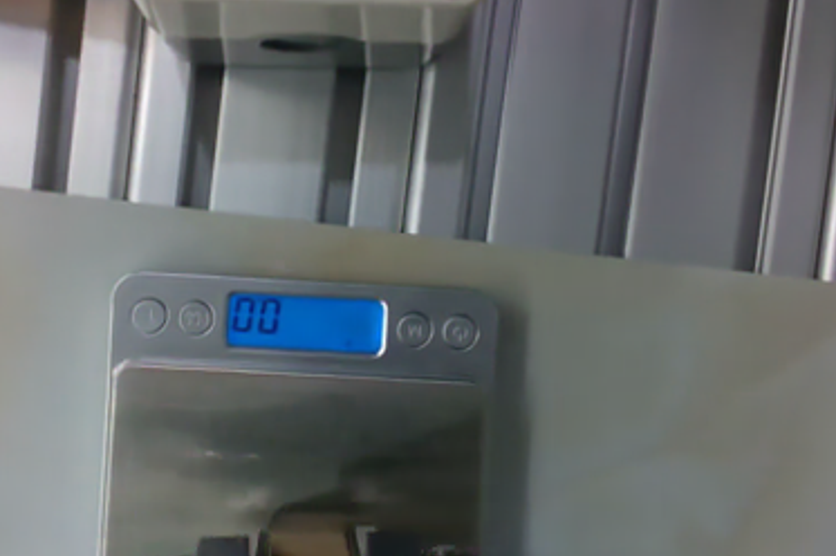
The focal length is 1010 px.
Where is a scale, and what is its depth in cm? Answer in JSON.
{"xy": [303, 388], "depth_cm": 26.8}
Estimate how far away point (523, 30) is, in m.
0.28
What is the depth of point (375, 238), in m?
0.28
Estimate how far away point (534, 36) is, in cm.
28.2
